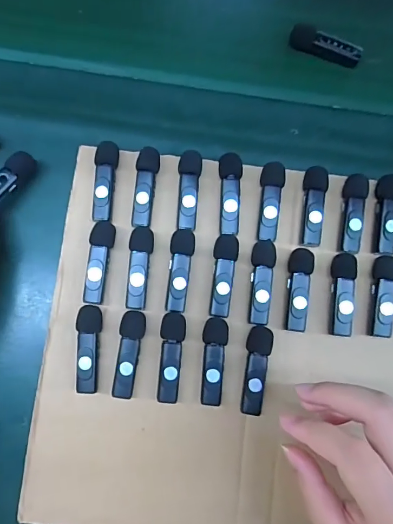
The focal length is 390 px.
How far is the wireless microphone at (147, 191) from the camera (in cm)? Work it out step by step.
Edges: (149, 146), (143, 226)
Physical size parallel to the image plane ≈ 6.5 cm
Size in the image = √((149 − 143)² + (226 − 146)²) = 80 px
Distance = focal length × physical size ÷ size in the image = 390 × 6.5 ÷ 80 = 31.7 cm
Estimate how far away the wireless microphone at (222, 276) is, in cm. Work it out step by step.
Edges: (228, 234), (216, 316)
Physical size parallel to the image plane ≈ 6.6 cm
Size in the image = √((228 − 216)² + (316 − 234)²) = 83 px
Distance = focal length × physical size ÷ size in the image = 390 × 6.6 ÷ 83 = 31.0 cm
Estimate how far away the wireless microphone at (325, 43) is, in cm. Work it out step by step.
Edges: (290, 32), (360, 57)
Physical size parallel to the image plane ≈ 6.8 cm
Size in the image = √((360 − 290)² + (57 − 32)²) = 74 px
Distance = focal length × physical size ÷ size in the image = 390 × 6.8 ÷ 74 = 35.8 cm
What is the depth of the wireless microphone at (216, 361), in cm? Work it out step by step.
Edges: (216, 317), (213, 405)
Physical size parallel to the image plane ≈ 6.8 cm
Size in the image = √((216 − 213)² + (405 − 317)²) = 88 px
Distance = focal length × physical size ÷ size in the image = 390 × 6.8 ÷ 88 = 30.1 cm
